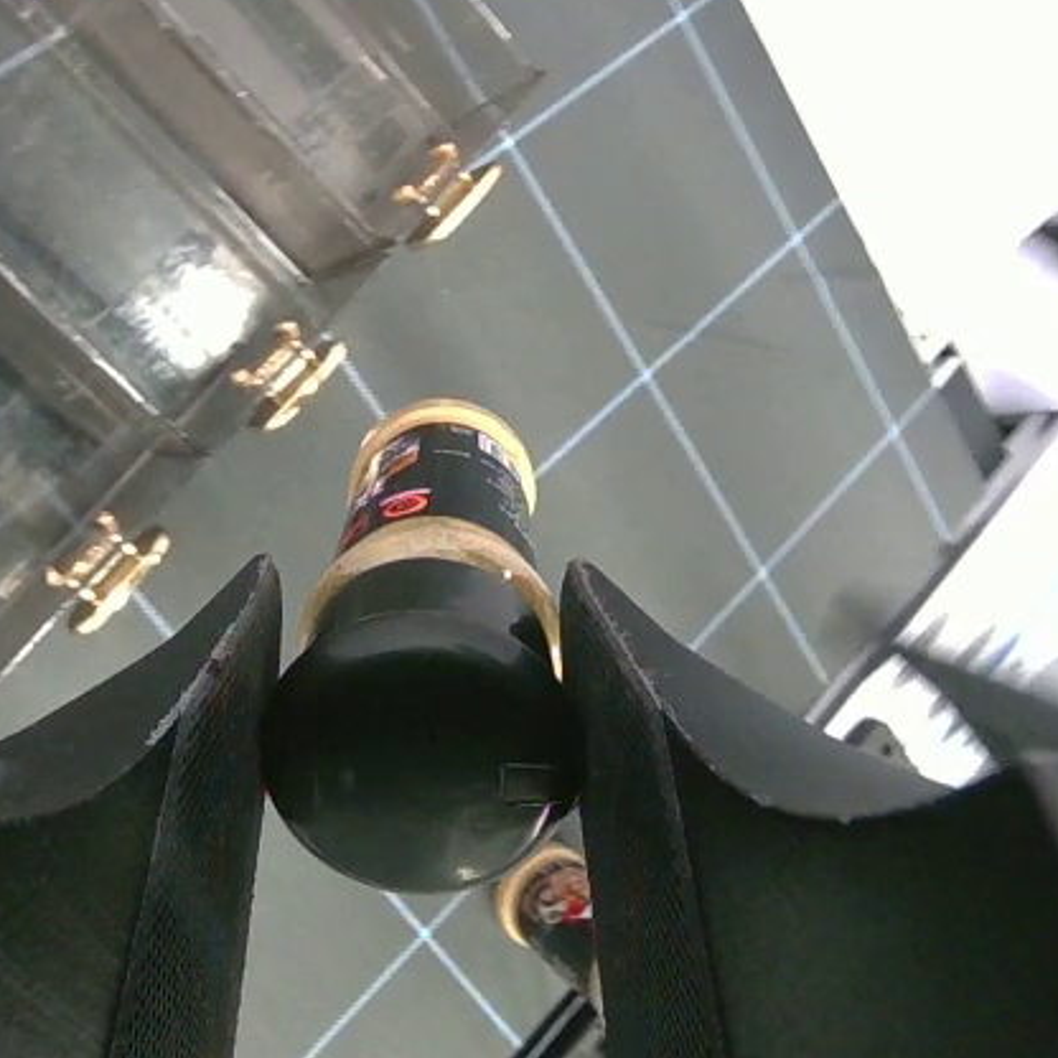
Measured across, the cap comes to 3.8 centimeters.
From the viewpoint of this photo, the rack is 30.3 centimeters away.
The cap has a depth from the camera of 11.6 centimeters.
